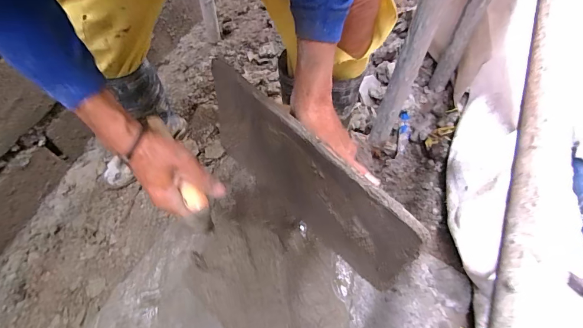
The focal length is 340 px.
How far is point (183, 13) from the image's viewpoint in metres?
1.302

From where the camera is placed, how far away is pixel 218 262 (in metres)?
0.408

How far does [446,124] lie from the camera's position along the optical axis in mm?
920

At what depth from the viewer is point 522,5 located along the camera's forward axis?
0.801 m

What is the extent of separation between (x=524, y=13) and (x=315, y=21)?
2.249 ft

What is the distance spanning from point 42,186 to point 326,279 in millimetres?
867

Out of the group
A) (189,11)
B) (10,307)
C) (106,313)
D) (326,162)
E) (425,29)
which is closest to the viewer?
(326,162)

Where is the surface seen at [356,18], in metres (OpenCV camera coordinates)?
(0.087, -0.195, 0.457)

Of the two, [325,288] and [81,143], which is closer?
[325,288]

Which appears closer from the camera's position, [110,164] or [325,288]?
[325,288]

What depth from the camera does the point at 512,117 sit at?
0.801 m

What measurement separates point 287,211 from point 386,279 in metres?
0.424

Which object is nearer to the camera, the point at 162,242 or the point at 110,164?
the point at 162,242

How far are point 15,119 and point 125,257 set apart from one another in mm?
435

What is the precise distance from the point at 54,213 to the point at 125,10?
0.735 metres

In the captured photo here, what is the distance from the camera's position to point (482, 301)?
0.627 meters

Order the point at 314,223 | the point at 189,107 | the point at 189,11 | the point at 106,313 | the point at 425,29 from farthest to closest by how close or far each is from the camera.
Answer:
the point at 189,11
the point at 189,107
the point at 106,313
the point at 425,29
the point at 314,223

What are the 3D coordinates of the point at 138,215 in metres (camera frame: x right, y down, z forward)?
(-0.425, 0.142, 0.951)

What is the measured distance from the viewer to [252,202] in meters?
0.762

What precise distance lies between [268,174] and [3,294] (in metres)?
0.924

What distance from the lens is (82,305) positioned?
83.1 centimetres

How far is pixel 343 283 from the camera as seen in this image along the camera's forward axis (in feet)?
2.271

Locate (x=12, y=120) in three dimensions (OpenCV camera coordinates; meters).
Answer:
(-0.683, -0.108, 0.835)
